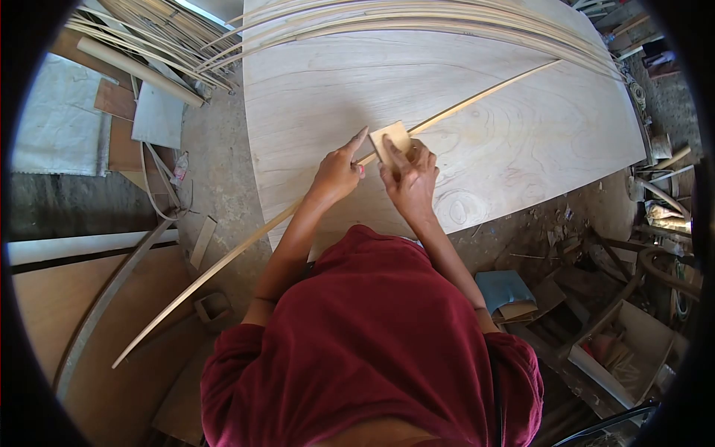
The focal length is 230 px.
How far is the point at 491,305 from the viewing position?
0.97 metres

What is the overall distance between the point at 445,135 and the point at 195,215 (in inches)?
58.82

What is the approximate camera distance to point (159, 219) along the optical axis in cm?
107.7

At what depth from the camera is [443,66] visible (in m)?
0.54

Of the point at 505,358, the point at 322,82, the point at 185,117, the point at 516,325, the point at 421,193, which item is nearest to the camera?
the point at 505,358

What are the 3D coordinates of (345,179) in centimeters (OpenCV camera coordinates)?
(-2.1, -5.2, 30.9)

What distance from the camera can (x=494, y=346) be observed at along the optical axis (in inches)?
7.87

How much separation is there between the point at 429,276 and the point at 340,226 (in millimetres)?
297

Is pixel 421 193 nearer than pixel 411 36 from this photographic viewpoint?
Yes

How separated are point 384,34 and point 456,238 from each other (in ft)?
3.79

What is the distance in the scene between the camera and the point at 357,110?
53.1cm

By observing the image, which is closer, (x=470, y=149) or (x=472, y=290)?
(x=472, y=290)

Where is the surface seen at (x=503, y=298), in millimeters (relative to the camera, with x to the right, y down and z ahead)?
(730, 411, 955)

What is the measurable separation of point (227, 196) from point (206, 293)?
2.125 ft

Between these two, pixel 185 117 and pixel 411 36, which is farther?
pixel 185 117

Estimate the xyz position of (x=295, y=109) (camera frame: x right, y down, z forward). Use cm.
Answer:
(-16.6, -27.4, 51.7)

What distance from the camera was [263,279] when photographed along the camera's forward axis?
1.043 feet

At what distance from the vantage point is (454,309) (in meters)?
0.22

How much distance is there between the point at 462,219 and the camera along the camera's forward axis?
0.55 metres

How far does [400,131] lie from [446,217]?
27.7 cm

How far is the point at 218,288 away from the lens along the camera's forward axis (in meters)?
1.24

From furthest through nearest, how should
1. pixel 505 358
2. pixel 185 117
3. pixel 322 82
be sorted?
pixel 185 117 → pixel 322 82 → pixel 505 358

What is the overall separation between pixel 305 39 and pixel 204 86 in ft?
4.23
